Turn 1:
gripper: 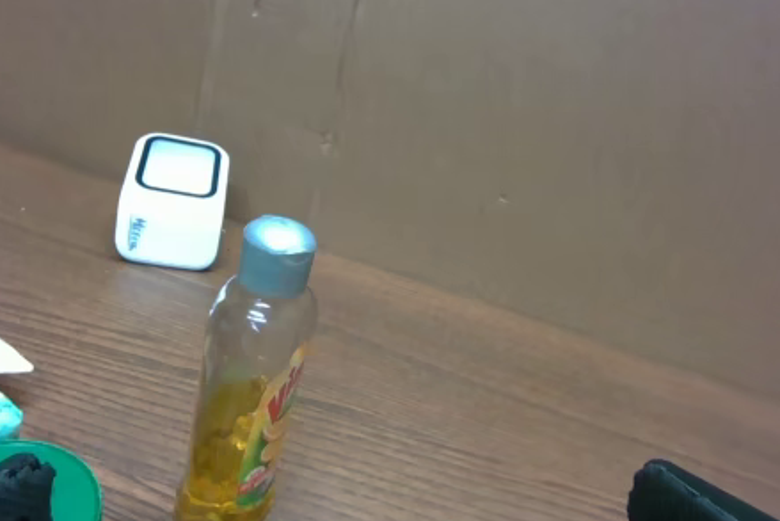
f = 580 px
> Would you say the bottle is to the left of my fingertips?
Yes
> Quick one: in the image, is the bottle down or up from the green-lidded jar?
Up
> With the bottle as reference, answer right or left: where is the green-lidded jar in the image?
Left
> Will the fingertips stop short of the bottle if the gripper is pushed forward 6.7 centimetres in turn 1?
Yes
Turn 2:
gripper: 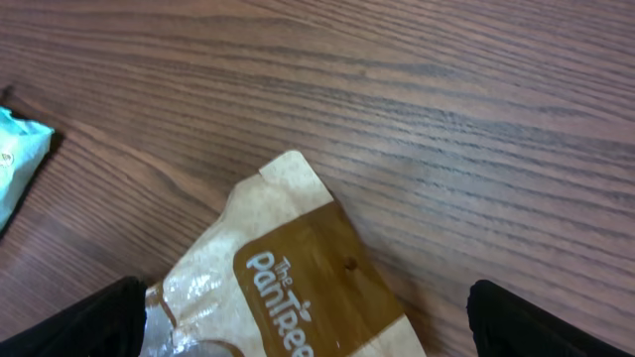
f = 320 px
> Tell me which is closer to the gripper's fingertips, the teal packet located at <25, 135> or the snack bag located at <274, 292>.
The snack bag
